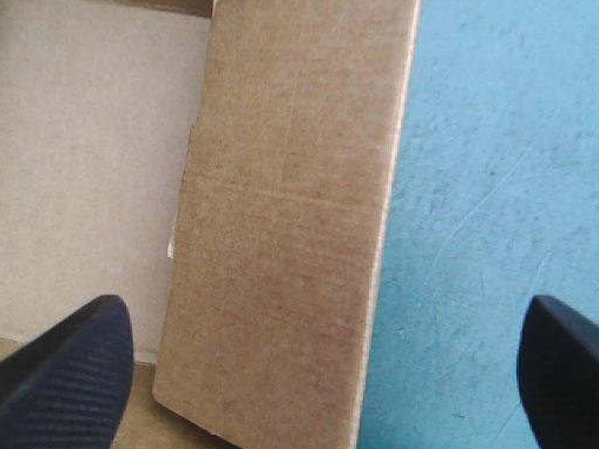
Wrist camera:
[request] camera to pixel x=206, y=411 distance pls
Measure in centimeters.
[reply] Looks like 23.3 cm.
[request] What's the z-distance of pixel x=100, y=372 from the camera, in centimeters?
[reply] Around 10.9 cm.
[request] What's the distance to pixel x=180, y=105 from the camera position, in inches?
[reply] Roughly 11.7 in.
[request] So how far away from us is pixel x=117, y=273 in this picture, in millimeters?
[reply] 298 mm or so.
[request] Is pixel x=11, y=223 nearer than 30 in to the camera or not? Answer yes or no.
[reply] Yes
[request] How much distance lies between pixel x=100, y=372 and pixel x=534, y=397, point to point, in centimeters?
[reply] Approximately 8.2 cm.
